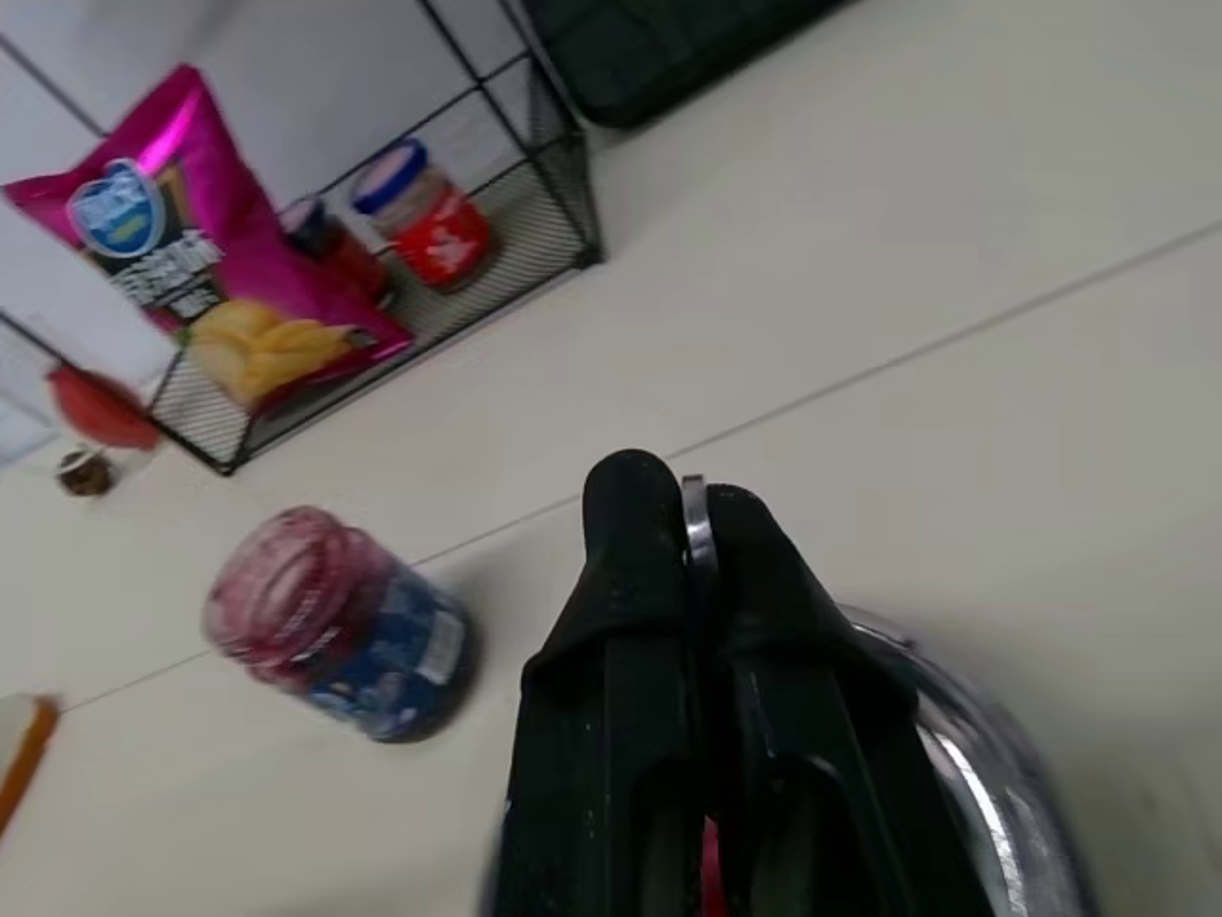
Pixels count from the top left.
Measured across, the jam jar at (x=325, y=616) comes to 5.5 centimetres.
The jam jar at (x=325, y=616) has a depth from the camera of 23.4 centimetres.
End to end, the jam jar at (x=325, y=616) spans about 9.3 centimetres.
